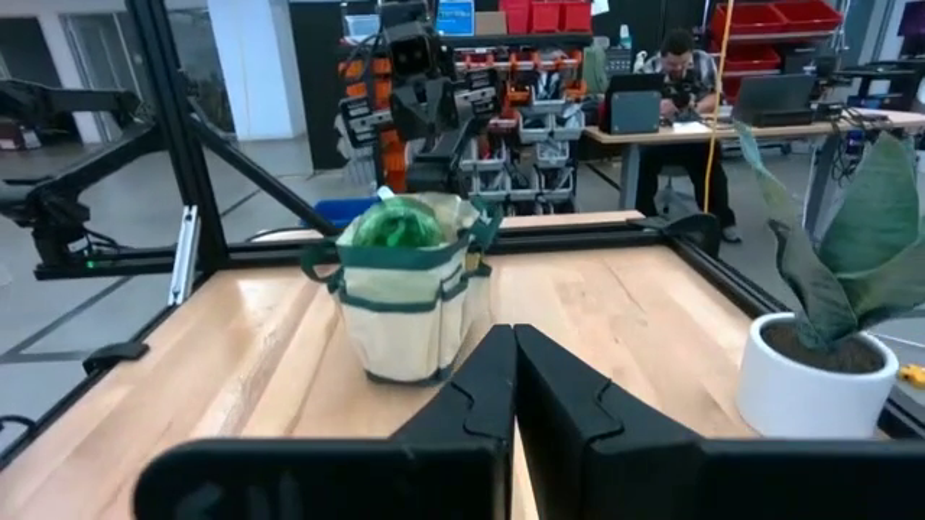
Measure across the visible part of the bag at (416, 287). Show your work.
Physical size ≈ 16.8 cm
Edges: (347, 330), (492, 241)
Size in pixels = sqrt((492 - 347)^2 + (330 - 241)^2) = 170 px
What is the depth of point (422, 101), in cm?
52.5
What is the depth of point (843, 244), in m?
0.324
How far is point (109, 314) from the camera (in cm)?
240.1
